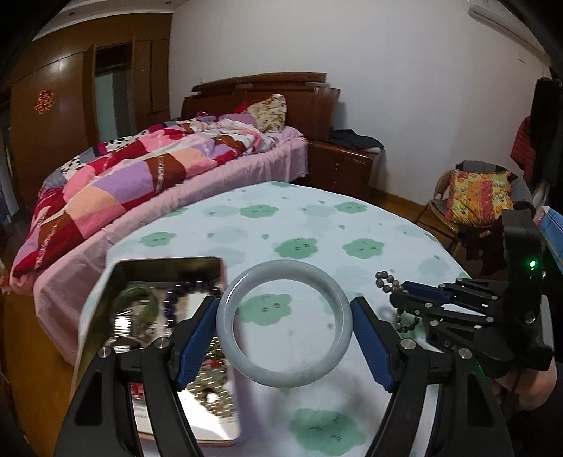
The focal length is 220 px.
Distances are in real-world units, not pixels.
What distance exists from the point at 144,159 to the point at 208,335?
40.62 inches

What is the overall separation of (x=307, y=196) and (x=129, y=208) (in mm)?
684

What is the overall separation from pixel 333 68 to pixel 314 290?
6.452 ft

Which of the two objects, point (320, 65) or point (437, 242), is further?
point (320, 65)

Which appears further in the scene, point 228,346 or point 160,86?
point 160,86

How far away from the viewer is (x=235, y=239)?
336 millimetres

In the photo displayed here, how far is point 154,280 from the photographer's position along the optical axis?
0.24m

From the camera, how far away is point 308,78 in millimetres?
1434

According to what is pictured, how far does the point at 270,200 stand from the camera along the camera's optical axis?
1.397ft

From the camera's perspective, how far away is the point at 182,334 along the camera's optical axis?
7.9 cm

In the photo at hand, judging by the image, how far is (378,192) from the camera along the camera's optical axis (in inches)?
70.97

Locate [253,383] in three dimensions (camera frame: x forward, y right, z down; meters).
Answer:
(0.168, -0.028, 0.130)

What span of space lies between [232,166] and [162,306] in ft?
3.27

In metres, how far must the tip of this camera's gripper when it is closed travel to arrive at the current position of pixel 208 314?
0.05

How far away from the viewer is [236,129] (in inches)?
51.32

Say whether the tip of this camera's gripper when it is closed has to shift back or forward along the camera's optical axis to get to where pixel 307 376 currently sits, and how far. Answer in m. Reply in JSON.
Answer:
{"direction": "back", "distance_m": 0.044}

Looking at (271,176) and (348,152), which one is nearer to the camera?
(271,176)

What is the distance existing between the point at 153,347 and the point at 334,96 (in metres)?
1.87

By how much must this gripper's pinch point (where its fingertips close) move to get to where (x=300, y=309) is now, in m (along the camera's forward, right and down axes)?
(0.110, 0.019, 0.042)

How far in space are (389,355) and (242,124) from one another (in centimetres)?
157.0

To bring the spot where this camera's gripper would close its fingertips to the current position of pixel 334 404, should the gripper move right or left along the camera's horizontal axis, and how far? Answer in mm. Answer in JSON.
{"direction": "right", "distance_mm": 46}

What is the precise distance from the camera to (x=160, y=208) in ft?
2.49

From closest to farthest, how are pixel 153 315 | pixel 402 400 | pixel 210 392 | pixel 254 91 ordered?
1. pixel 402 400
2. pixel 210 392
3. pixel 153 315
4. pixel 254 91

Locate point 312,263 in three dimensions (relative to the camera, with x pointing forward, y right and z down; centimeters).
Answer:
(30.0, 4.1, 3.0)

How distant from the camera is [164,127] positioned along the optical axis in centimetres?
170.9

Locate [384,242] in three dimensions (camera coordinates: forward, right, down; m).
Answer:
(0.337, 0.169, 0.000)

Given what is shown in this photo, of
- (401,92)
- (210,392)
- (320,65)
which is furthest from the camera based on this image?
(320,65)
